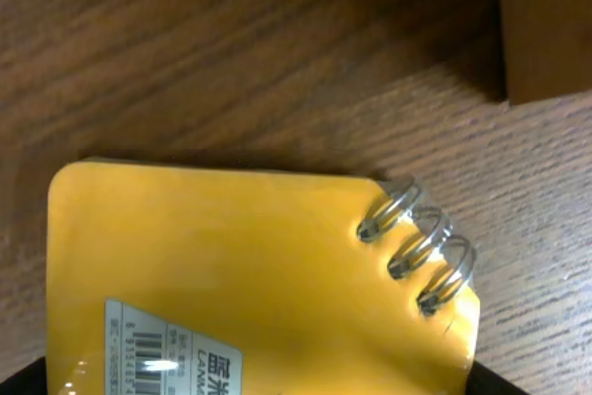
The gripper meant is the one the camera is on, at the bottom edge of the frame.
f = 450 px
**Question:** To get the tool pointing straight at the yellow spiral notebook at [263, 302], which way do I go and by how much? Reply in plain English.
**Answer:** Aiming the tool tip at the yellow spiral notebook at [263, 302] without moving forward requires 0.002m right and 0.025m up.

